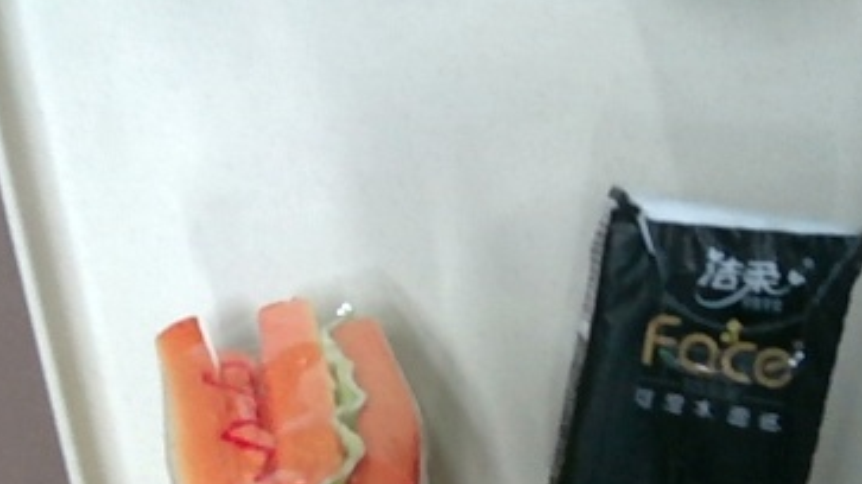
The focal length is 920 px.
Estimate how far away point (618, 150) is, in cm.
21.3
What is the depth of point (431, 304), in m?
0.221
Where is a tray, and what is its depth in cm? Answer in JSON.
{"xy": [307, 36], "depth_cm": 21.7}
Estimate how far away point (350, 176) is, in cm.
21.9
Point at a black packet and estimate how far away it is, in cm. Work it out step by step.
Position in the image: (713, 309)
Endpoints: (577, 346), (825, 393)
Apparent size = √((825 - 577)² + (393 - 346)²) = 252 px
Physical size ≈ 5.1 cm
Distance from the camera = focal length · physical size / apparent size = 920 · 5.1 / 252 = 18.6 cm
